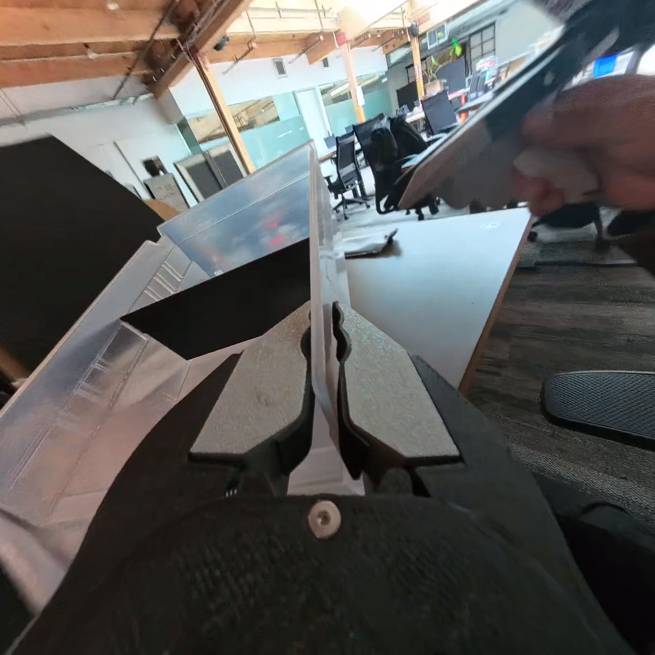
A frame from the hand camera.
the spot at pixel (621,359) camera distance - 1032 mm
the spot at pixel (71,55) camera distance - 4304 mm
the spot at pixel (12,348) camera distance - 349 mm
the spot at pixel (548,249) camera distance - 1734 mm
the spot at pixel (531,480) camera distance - 60 mm
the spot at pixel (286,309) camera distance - 244 mm
